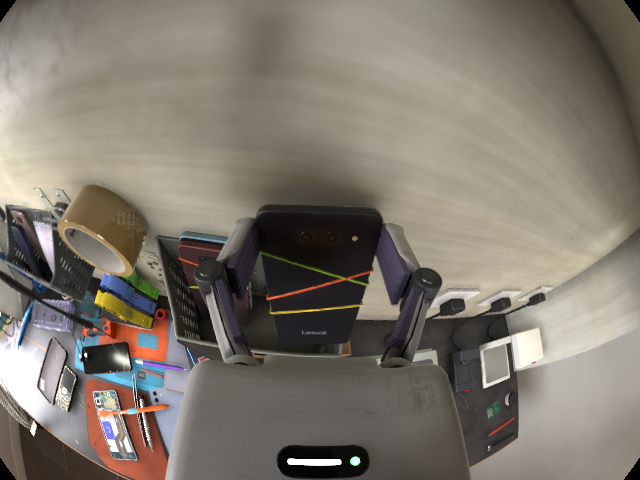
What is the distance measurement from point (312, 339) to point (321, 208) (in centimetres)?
14.8

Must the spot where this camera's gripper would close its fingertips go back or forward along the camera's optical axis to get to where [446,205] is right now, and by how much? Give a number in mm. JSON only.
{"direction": "forward", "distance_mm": 34}

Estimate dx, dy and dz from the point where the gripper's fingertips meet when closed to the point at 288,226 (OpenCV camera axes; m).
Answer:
(-0.017, -0.010, -0.006)

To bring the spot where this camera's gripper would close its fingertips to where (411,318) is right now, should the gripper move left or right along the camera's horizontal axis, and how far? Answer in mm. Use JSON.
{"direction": "right", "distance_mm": 35}

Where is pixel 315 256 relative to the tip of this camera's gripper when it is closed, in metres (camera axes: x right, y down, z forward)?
(-0.002, 0.008, 0.009)

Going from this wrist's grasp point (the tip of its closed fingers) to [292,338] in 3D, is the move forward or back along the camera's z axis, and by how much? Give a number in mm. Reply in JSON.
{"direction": "forward", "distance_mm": 81}

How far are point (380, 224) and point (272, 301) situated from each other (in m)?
0.103

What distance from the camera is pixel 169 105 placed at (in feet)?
0.325

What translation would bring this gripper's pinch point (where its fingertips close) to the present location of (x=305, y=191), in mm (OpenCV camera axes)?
(-10, -37, 28)

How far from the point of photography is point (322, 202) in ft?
0.571

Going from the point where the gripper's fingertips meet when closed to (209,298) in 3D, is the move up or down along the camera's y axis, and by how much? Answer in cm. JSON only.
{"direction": "down", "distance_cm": 2.3}

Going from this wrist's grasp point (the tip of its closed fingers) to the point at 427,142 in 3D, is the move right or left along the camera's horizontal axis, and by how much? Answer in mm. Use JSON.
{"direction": "right", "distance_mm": 66}

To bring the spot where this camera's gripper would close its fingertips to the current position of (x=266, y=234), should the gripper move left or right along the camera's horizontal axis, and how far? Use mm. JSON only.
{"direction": "left", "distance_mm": 31}

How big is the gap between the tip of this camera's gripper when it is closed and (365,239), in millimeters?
28

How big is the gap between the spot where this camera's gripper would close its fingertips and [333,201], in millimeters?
49

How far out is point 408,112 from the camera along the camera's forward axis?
0.108 meters

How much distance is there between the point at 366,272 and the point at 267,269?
67 millimetres

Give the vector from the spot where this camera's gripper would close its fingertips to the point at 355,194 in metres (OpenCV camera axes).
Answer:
(0.026, -0.036, 0.029)

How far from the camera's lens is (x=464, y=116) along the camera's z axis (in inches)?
4.07

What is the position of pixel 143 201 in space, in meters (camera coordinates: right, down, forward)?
(-0.161, -0.035, 0.168)
